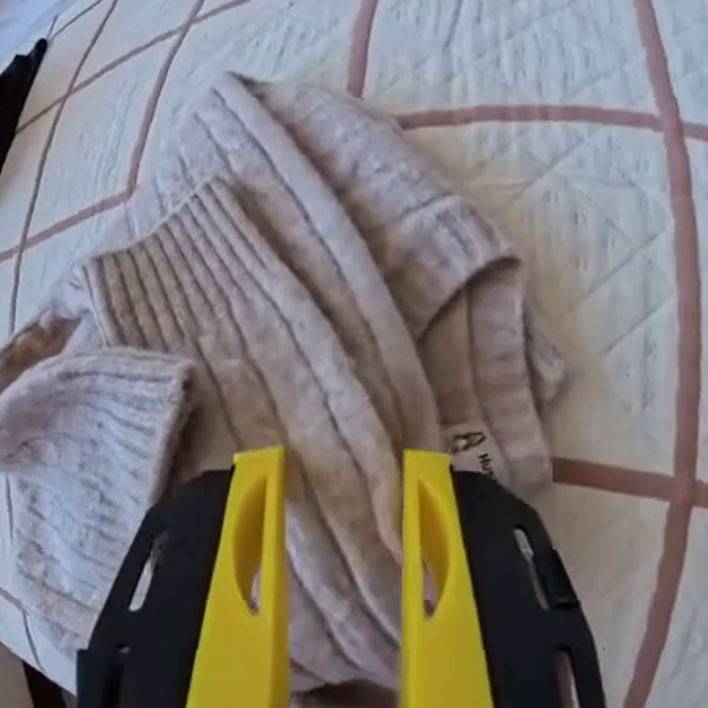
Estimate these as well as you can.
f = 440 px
Is point (581, 258) nearer than 0.08 meters to the camera or not? Reply YES or NO. -> NO
What's the range from the camera to point (529, 303)? -> 0.184 meters or so.
depth from camera for point (583, 352) -> About 0.173 meters.
Check: point (663, 699) nearer than 0.07 meters to camera? Reply YES or NO. -> NO
Can you tell how far point (667, 333) is from the camera? -> 0.162 meters or so.
